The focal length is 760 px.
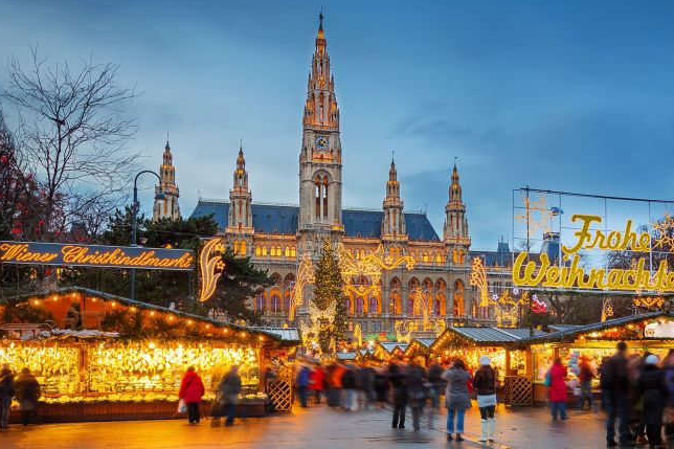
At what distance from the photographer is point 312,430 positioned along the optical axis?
1736cm

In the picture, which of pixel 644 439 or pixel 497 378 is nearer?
pixel 644 439

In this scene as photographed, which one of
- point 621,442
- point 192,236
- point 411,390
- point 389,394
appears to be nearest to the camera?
point 621,442

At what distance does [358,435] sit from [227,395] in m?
3.85

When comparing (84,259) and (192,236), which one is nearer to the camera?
(84,259)

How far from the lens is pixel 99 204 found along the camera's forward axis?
96.2 ft

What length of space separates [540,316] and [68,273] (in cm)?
4688

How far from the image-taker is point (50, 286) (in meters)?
25.8

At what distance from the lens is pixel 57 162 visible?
82.2ft

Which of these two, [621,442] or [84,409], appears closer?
[621,442]

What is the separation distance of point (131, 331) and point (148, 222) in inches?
822

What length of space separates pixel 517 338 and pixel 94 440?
15264 millimetres

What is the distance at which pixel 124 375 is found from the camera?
68.1 ft

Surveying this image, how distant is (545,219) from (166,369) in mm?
14706

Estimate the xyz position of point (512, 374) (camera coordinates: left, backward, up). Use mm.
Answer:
(-6045, -26562, -5173)

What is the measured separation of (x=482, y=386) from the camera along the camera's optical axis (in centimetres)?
1477

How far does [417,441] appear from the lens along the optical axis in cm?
1513

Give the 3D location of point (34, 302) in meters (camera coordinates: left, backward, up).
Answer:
(8.11, -19.92, -2.11)

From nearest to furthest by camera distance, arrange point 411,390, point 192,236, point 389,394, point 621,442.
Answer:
point 621,442
point 411,390
point 389,394
point 192,236

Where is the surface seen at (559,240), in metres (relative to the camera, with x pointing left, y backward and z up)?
(-8.39, -29.09, -0.59)

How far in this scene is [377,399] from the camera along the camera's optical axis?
25159 millimetres

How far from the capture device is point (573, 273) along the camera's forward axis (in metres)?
29.1

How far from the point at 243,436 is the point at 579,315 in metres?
58.5
